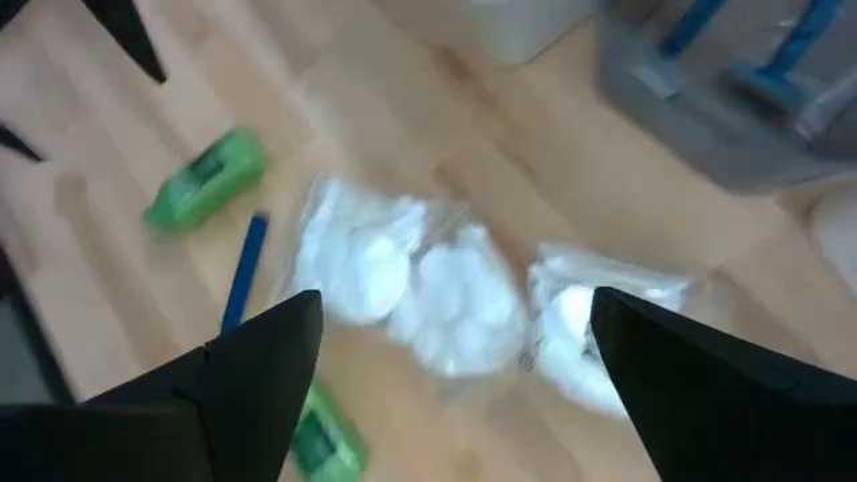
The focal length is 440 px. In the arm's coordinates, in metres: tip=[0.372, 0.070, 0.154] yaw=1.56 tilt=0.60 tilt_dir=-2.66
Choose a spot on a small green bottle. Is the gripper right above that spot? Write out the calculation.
Small green bottle: at (197, 189)
Spot straight below the gripper: (524, 312)
Error right in the picture ≈ -0.219 m
Error up in the picture ≈ 0.084 m
Picture right, in the arm's axes = (cos(yaw), sin(yaw)) = (cos(1.56), sin(1.56)) = (0.011, 1.000)
Picture up, in the arm's axes = (-sin(yaw), cos(yaw)) = (-1.000, 0.011)
Move = error right × picture right + error up × picture up = -0.219 × (0.011, 1.000) + 0.084 × (-1.000, 0.011) = (-0.086, -0.218) m
Goal = tip + move = (0.372, 0.070) + (-0.086, -0.218) = (0.286, -0.148) m
Length of the move = √((-0.086)² + (-0.218)²) = 0.234 m
Lined up (within 0.02 m)? 0.234 ≥ 0.02, so no
